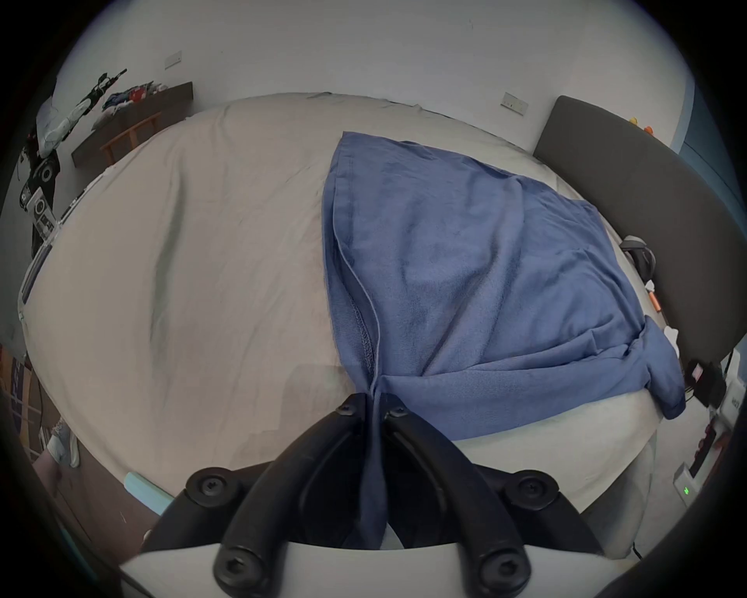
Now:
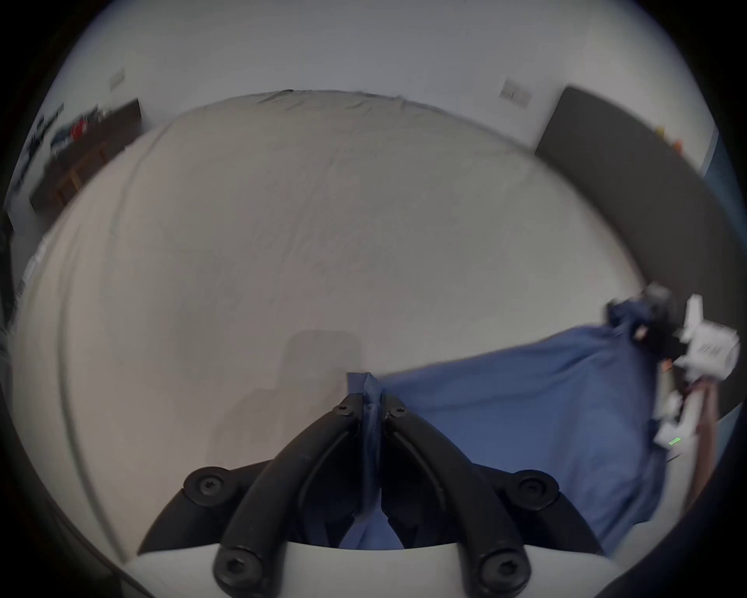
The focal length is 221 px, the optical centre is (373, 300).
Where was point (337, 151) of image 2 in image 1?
[379, 123]
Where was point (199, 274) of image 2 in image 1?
[313, 145]
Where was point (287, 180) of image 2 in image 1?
[353, 128]
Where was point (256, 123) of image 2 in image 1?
[316, 107]
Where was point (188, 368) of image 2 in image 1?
[310, 163]
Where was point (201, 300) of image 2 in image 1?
[316, 150]
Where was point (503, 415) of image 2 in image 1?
[480, 202]
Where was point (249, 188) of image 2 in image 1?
[330, 128]
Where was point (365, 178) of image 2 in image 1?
[398, 133]
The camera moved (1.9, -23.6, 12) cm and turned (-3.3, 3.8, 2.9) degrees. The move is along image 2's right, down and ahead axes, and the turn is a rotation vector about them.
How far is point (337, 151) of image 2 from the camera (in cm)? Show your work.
In image 1: (379, 123)
Lens distortion: too large to triangulate
Depth by eye ≈ 29.8 cm
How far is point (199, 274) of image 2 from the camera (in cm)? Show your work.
In image 1: (313, 145)
Lens distortion: too large to triangulate
Depth by eye ≈ 14.9 cm
